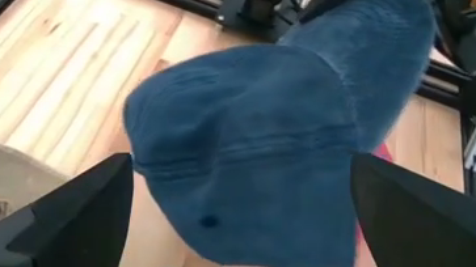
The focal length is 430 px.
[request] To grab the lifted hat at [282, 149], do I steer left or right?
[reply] right
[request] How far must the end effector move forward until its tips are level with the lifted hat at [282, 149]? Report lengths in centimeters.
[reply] 10.2
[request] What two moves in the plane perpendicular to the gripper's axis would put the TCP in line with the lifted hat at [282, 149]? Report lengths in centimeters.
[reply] 2.9 right / 4.4 down
